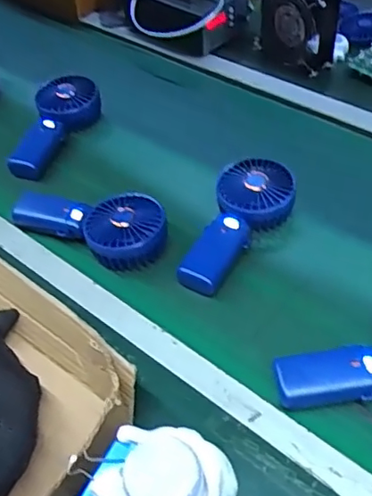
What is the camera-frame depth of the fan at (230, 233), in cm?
62.0
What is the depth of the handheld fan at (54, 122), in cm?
78.9
